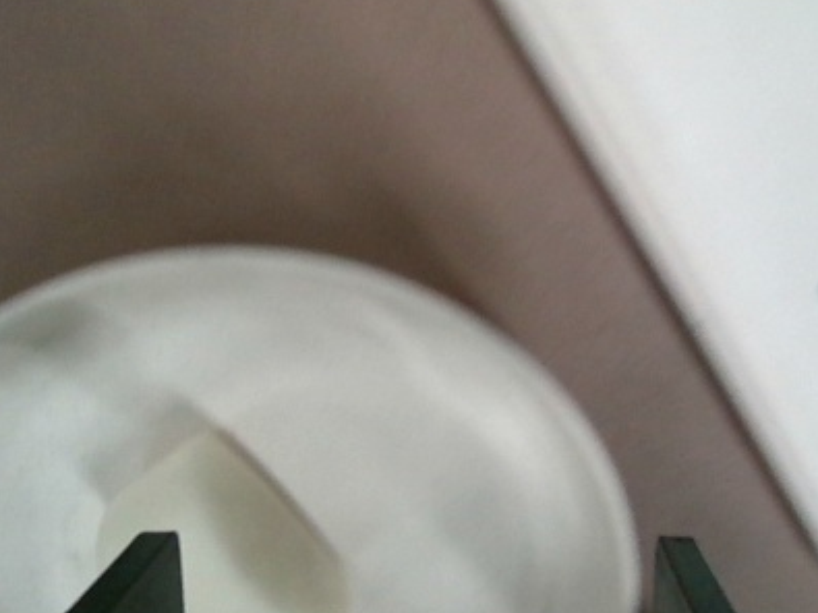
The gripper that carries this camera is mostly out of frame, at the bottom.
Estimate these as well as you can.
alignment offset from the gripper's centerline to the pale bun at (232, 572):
left 0.055 m, then down 0.023 m
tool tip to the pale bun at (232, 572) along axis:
0.054 m
